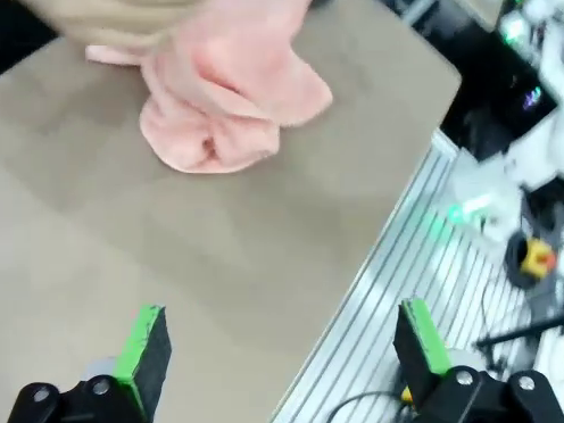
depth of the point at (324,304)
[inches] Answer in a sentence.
The z-distance from the camera to the point at (324,304) is 22.3 in.
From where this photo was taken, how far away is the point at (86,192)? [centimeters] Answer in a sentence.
From the lens, the point at (86,192) is about 49.2 cm away.
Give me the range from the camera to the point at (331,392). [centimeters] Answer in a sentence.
The distance between the lens and the point at (331,392) is 66.9 cm.
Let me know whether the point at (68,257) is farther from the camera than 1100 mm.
No.
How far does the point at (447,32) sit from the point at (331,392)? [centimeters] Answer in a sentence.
Between the point at (331,392) and the point at (447,32), the distance is 165.4 cm.
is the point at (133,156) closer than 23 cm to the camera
No.
